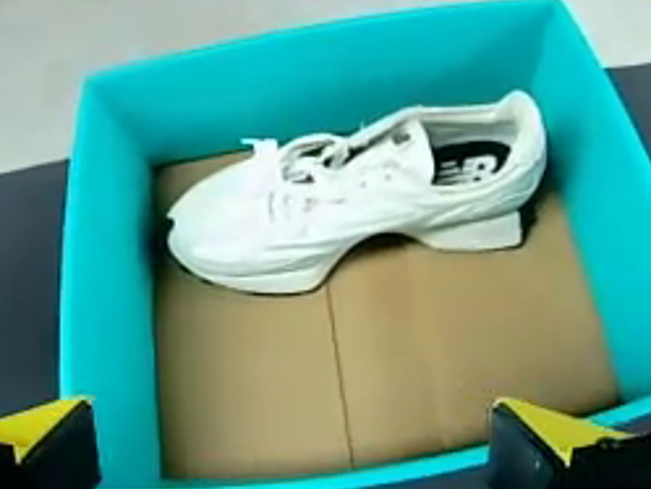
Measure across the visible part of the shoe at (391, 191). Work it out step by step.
Physical size ≈ 27.7 cm
Endpoints: (169, 239), (545, 159)
Size in the image = √((545 − 169)² + (239 − 159)²) = 384 px
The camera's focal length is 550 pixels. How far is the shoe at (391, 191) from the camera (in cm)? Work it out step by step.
Depth = focal length × physical size / size in the image = 550 × 27.7 / 384 = 39.7 cm
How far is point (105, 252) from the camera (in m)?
0.364
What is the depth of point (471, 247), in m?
0.411
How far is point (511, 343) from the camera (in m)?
0.385
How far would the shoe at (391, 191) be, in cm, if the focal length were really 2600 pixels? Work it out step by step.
Depth = focal length × physical size / size in the image = 2600 × 27.7 / 384 = 187.6 cm
